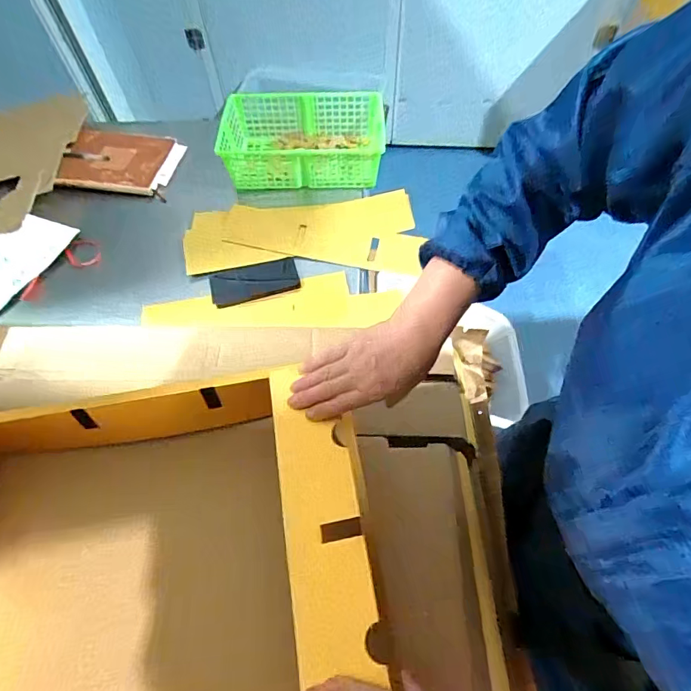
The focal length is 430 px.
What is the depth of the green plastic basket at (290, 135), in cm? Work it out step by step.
Edge pixels: (215, 142), (386, 138)
Actual size ~ 37.5 cm
Size in pixels = sqrt((386 - 215)**2 + (142 - 138)**2) = 171 px
Distance from the camera = focal length * actual size / size in pixels = 430 * 37.5 / 171 = 94.3 cm
